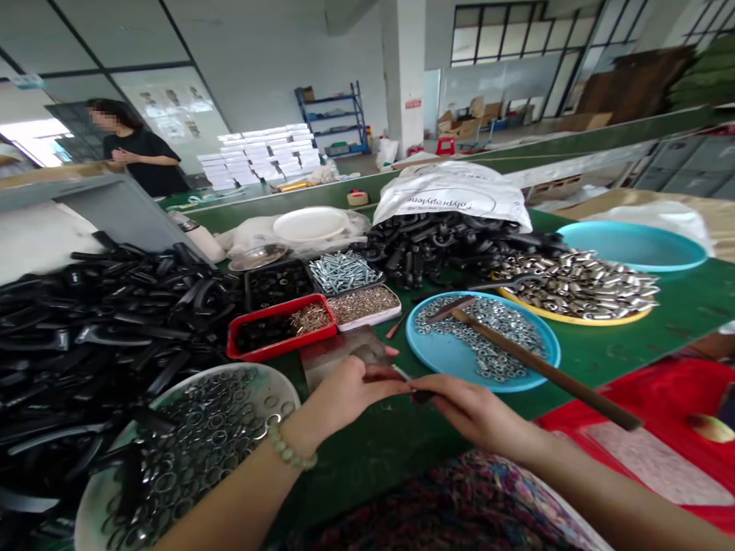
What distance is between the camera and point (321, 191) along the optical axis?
2051mm

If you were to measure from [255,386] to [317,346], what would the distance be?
0.434 feet

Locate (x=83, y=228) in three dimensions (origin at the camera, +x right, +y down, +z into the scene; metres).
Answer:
(-0.695, -0.152, 0.546)

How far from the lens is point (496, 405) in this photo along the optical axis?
9.81 inches

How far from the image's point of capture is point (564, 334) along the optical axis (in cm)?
45.0

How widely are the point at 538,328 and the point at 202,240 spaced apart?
0.968 metres

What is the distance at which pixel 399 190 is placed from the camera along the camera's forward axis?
2.211 feet

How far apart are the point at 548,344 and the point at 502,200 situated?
44.3cm

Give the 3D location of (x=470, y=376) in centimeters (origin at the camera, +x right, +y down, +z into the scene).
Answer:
(16.4, 21.4, 38.9)

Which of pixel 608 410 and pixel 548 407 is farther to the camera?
pixel 548 407

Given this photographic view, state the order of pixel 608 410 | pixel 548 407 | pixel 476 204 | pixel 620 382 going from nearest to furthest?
1. pixel 608 410
2. pixel 548 407
3. pixel 476 204
4. pixel 620 382

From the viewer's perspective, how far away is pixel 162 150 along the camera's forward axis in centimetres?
180.3

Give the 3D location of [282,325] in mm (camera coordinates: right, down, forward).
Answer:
(-174, 132, 477)

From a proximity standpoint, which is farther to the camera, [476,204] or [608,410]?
[476,204]

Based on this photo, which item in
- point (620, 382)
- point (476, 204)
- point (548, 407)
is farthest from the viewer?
point (620, 382)

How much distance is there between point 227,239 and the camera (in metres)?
0.843

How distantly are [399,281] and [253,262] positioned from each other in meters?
0.499

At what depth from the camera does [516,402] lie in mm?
378

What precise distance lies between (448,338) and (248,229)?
76.5 cm

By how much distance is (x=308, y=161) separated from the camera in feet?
6.836

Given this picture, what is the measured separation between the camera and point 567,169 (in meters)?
1.461

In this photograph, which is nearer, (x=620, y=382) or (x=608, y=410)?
(x=608, y=410)

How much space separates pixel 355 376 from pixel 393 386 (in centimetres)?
4.4
